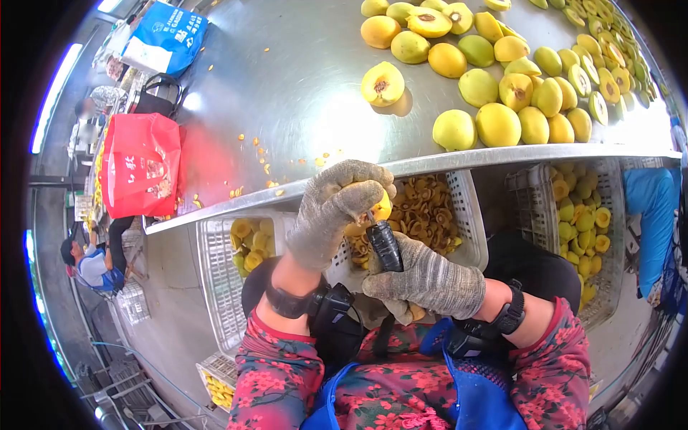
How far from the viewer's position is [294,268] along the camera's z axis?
0.21 meters

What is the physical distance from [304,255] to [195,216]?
0.983 feet

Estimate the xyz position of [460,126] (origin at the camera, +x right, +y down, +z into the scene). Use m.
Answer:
(0.128, -0.116, 0.245)

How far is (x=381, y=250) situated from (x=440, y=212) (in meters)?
0.41

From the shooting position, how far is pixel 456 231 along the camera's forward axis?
1.917ft

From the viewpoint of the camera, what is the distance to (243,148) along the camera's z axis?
36.3cm

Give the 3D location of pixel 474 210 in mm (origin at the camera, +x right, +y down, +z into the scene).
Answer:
(226, -14, 399)

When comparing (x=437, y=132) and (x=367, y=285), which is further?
(x=437, y=132)

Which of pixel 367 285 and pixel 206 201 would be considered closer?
pixel 367 285

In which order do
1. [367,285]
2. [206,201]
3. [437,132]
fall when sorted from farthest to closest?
[206,201], [437,132], [367,285]

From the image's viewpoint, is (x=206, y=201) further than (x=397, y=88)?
Yes

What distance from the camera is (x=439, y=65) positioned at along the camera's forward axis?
0.845 feet

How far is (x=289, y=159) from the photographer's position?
0.34 m

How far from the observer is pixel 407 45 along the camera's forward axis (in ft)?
0.84

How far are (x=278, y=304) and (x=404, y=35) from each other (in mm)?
416

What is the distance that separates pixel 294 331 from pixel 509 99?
16.69 inches

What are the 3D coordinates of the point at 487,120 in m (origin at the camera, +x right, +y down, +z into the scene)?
(0.169, -0.129, 0.239)

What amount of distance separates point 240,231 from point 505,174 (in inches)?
35.98

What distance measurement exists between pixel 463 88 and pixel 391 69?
4.34 inches

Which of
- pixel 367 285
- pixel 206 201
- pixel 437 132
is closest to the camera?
pixel 367 285

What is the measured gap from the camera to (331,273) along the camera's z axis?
1.610ft

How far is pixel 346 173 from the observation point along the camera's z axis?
20.2 centimetres

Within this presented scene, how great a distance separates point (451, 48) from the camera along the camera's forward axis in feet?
0.79
